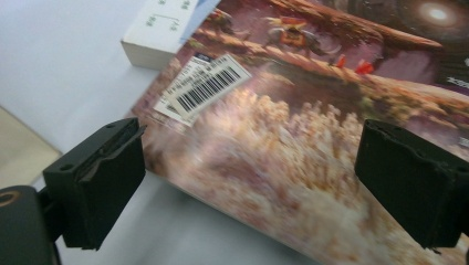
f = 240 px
What are the camera-frame x, y, z coordinates of the barcode sticker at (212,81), in cm? The axes are x right, y down, z forward.
Answer: (-1.0, -2.4, 11.6)
